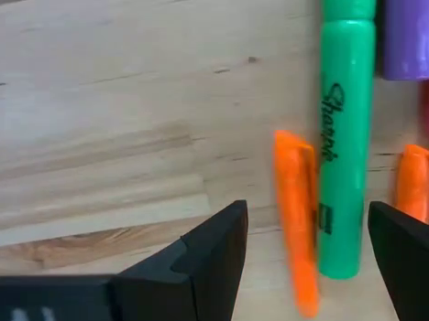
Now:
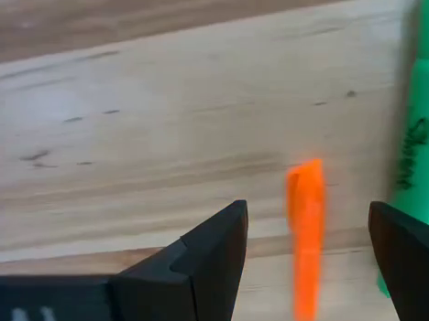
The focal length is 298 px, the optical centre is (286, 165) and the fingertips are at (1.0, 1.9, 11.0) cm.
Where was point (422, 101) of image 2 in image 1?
[332, 65]
